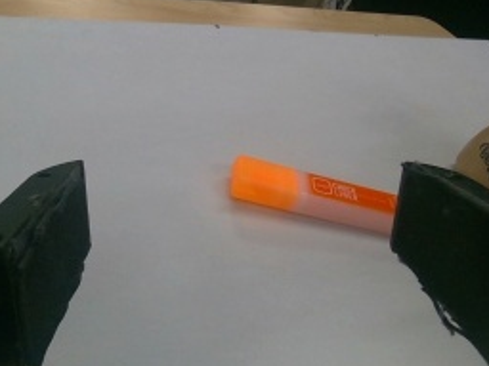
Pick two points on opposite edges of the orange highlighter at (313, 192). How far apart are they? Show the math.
Real size ≈ 2.3 cm
Edges: (308, 214), (317, 177)
Size in pixels = √((317 − 308)² + (214 − 177)²) = 38 px
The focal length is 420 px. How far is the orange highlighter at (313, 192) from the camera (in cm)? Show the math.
Distance = focal length × real size / size in pixels = 420 × 2.3 / 38 = 25.4 cm
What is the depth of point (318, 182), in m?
0.243
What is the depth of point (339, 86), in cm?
36.8
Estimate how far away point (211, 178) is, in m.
0.251
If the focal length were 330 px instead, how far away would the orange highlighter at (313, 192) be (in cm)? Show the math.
Distance = focal length × real size / size in pixels = 330 × 2.3 / 38 = 20.0 cm
